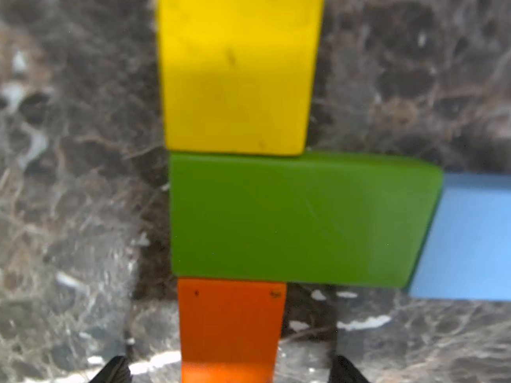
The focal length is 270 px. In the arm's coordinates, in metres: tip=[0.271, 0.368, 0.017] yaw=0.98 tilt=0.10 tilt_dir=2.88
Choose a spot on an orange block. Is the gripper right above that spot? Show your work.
Orange block: pixel (231, 330)
Where the gripper would land: (228, 363)
Offset right in the image ≈ 0.001 m
Offset up in the image ≈ 0.026 m
Image right, in the arm's axes = (cos(yaw), sin(yaw)) = (cos(0.98), sin(0.98)) = (0.557, 0.830)
Image up, in the arm's axes = (-sin(yaw), cos(yaw)) = (-0.830, 0.557)
Move = offset right · image right + offset up · image up = 0.001 · (0.557, 0.830) + 0.026 · (-0.830, 0.557) = (-0.021, 0.015) m
Target = tip + move = (0.271, 0.368) + (-0.021, 0.015) = (0.250, 0.383) m
Length of the move = √((-0.021)² + 0.015²) = 0.026 m
Lined up (within 0.02 m)? 0.026 ≥ 0.02, so no
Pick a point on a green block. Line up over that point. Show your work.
Green block: pixel (297, 220)
Where the gripper would land: (228, 363)
Offset right in the image ≈ 0.015 m
Offset up in the image ≈ 0.058 m
Image right, in the arm's axes = (cos(yaw), sin(yaw)) = (cos(0.98), sin(0.98)) = (0.557, 0.830)
Image up, in the arm's axes = (-sin(yaw), cos(yaw)) = (-0.830, 0.557)
Move = offset right · image right + offset up · image up = 0.015 · (0.557, 0.830) + 0.058 · (-0.830, 0.557) = (-0.040, 0.045) m
Target = tip + move = (0.271, 0.368) + (-0.040, 0.045) = (0.231, 0.413) m
Length of the move = √((-0.040)² + 0.045²) = 0.060 m
Already lined up (within 0.02 m)? 0.060 ≥ 0.02, so no
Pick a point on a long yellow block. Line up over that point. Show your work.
Long yellow block: pixel (237, 61)
Where the gripper would land: (228, 363)
Offset right in the image ≈ 0.001 m
Offset up in the image ≈ 0.088 m
Image right, in the arm's axes = (cos(yaw), sin(yaw)) = (cos(0.98), sin(0.98)) = (0.557, 0.830)
Image up, in the arm's axes = (-sin(yaw), cos(yaw)) = (-0.830, 0.557)
Move = offset right · image right + offset up · image up = 0.001 · (0.557, 0.830) + 0.088 · (-0.830, 0.557) = (-0.072, 0.050) m
Target = tip + move = (0.271, 0.368) + (-0.072, 0.050) = (0.199, 0.418) m
Length of the move = √((-0.072)² + 0.050²) = 0.088 m
Already lined up (within 0.02 m)? 0.088 ≥ 0.02, so no
